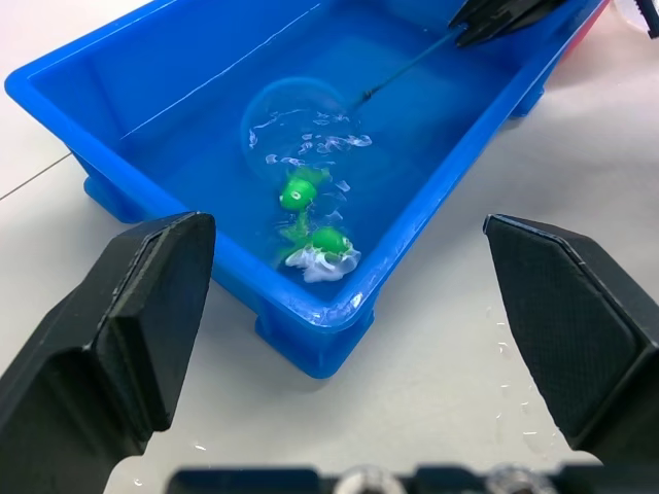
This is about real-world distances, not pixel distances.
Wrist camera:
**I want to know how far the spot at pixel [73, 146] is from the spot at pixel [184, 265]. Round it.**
Somewhere around 13 centimetres.

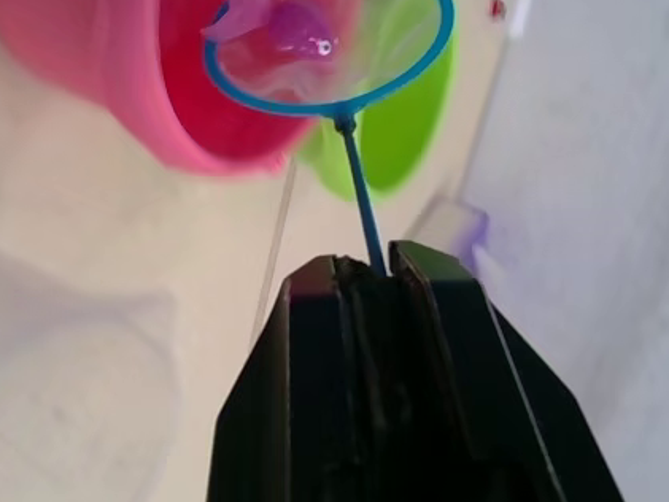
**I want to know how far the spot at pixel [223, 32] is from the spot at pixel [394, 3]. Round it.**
Somewhere around 5 centimetres.

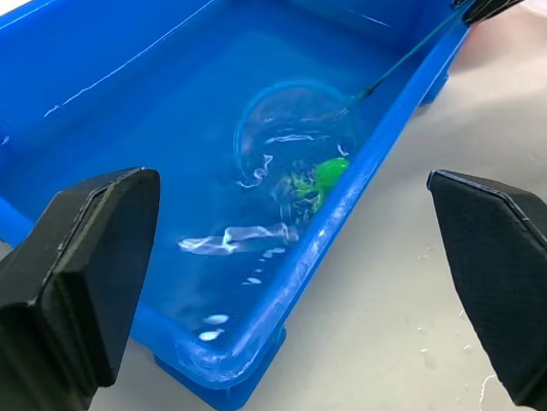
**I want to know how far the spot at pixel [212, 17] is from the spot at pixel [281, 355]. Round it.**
Somewhere around 25 centimetres.

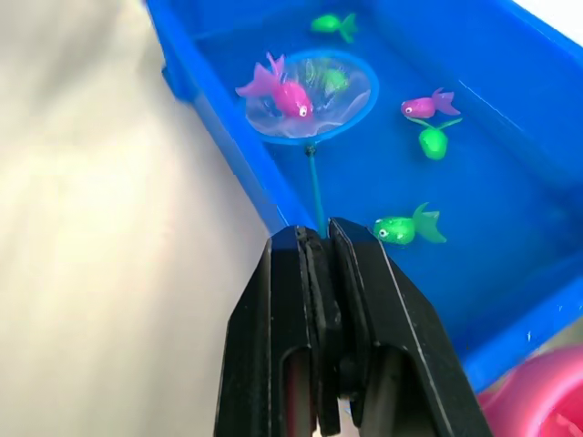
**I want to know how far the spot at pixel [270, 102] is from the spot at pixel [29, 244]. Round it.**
Somewhere around 18 centimetres.

